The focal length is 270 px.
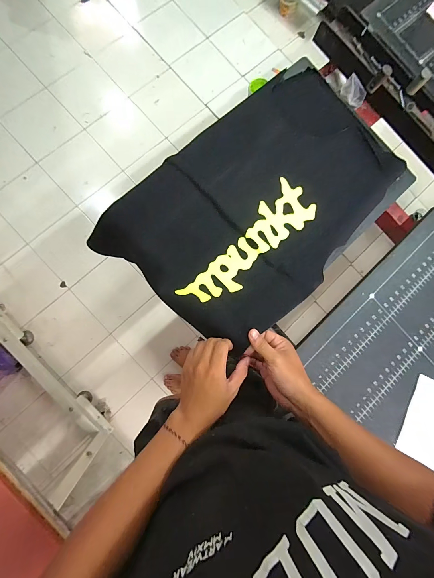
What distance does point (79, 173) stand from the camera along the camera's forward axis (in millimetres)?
1470

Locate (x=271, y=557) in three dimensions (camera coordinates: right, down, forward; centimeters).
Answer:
(4.2, 20.7, 20.4)

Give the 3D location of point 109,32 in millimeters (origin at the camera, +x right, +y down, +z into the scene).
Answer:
(-676, -1622, 1673)

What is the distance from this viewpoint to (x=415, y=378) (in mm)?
590

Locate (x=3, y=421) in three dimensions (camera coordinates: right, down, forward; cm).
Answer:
(-104.9, 65.0, 130.3)

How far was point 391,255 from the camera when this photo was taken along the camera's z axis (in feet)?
2.016

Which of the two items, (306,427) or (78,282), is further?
(78,282)

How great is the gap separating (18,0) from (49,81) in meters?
0.541

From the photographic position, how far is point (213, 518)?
0.268 meters

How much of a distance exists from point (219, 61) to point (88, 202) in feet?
3.978

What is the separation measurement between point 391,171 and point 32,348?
161.9cm

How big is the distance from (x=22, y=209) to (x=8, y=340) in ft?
2.297

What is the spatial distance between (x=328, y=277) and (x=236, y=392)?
1.408 metres

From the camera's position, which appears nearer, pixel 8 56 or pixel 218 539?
pixel 218 539

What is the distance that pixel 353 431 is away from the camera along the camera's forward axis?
35.7 cm

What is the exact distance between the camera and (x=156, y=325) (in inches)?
54.09

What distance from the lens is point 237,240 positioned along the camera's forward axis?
1.740 feet

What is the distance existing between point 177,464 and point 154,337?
3.473 feet

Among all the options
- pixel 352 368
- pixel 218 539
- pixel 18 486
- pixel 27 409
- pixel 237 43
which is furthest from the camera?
pixel 237 43

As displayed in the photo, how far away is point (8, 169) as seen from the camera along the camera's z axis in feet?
4.651

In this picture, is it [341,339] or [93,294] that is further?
[93,294]

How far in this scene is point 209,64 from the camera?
5.442 ft

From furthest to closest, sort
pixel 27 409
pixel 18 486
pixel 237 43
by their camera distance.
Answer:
pixel 237 43 > pixel 27 409 > pixel 18 486
